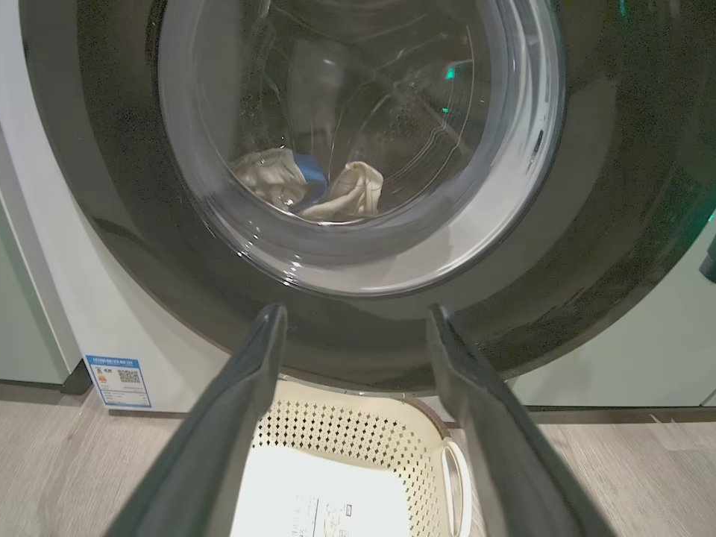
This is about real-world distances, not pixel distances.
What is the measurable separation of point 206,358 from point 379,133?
35.0cm

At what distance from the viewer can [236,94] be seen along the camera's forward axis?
35.1 cm

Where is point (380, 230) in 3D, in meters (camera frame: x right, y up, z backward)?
(0.025, 0.042, -0.419)

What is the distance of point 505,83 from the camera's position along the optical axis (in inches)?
12.14

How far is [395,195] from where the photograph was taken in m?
0.425

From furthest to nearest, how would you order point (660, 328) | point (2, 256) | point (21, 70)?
point (660, 328) > point (2, 256) > point (21, 70)

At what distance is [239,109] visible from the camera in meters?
0.366

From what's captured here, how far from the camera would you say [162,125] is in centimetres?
30.2

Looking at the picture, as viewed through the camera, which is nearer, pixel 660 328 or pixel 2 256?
pixel 2 256

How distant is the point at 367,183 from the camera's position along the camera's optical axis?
1.447ft

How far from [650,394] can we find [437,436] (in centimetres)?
42.9

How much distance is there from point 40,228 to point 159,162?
15.8cm

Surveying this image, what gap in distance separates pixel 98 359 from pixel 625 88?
0.624 metres

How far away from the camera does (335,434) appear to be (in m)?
0.517

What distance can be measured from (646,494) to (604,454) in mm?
78

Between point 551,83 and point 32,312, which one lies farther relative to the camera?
point 32,312

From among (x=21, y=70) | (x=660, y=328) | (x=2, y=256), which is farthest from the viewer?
(x=660, y=328)

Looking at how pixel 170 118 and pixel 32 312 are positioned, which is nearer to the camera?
pixel 170 118

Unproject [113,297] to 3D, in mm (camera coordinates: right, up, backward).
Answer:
(-274, -34, -402)

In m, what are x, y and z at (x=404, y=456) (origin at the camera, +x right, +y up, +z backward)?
(0.063, -0.255, -0.496)

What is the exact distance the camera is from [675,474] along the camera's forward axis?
0.612m

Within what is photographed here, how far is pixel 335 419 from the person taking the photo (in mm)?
505

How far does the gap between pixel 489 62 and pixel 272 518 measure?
1.851 ft
